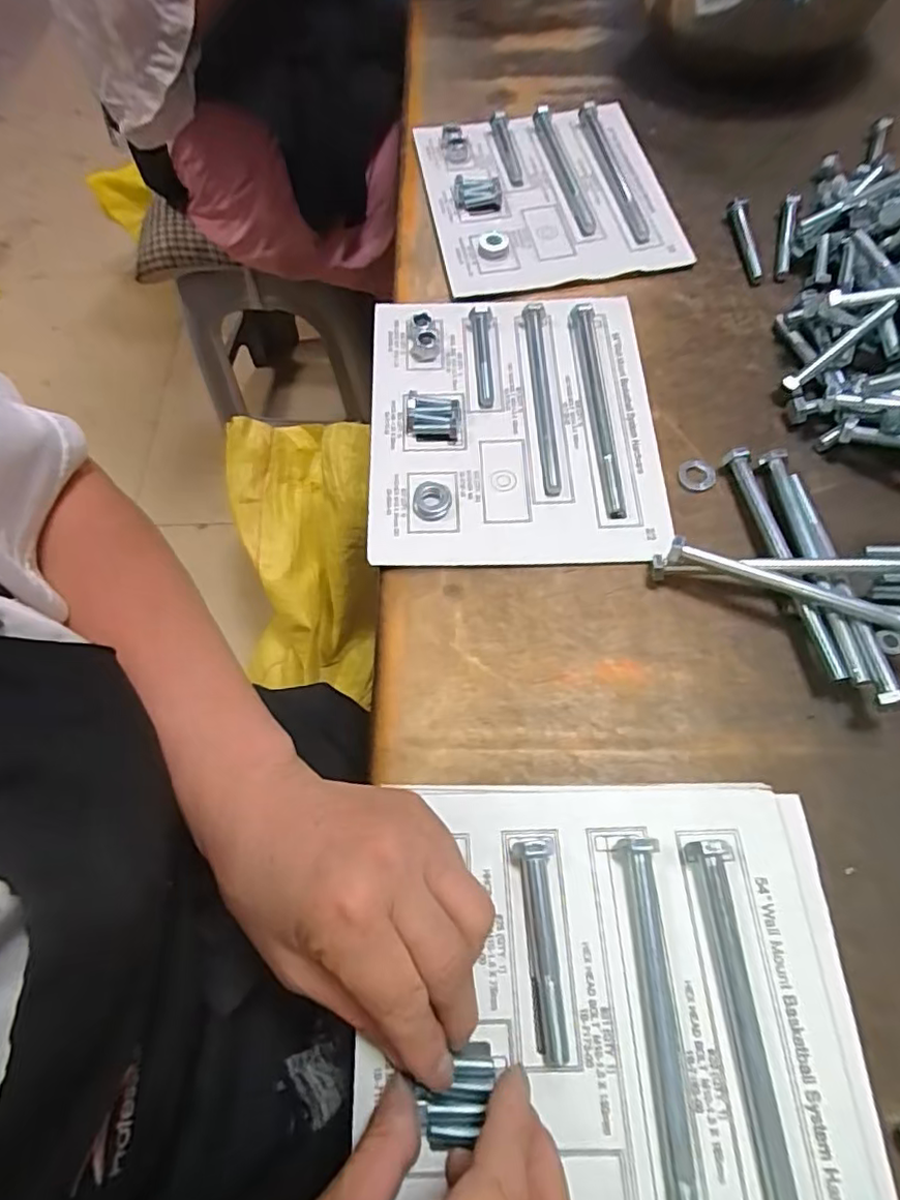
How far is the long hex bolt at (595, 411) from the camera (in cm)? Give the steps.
Edges: (579, 304), (614, 520)
Real span ~ 14.7 cm
Span in pixels = sqrt((614 - 579)**2 + (520 - 304)**2) = 219 px
Focal length ~ 610 px
Distance from the camera = focal length * real span / span in pixels = 610 * 14.7 / 219 = 40.9 cm
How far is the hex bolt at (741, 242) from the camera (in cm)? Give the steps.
Edges: (733, 199), (753, 286)
Real span ~ 6.8 cm
Span in pixels = sqrt((753 - 733)**2 + (286 - 199)**2) = 89 px
Distance from the camera = focal length * real span / span in pixels = 610 * 6.8 / 89 = 46.6 cm
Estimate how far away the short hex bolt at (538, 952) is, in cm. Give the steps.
Edges: (530, 838), (553, 1068)
Real span ~ 9.6 cm
Span in pixels = sqrt((553 - 530)**2 + (1068 - 838)**2) = 231 px
Distance from the camera = focal length * real span / span in pixels = 610 * 9.6 / 231 = 25.4 cm
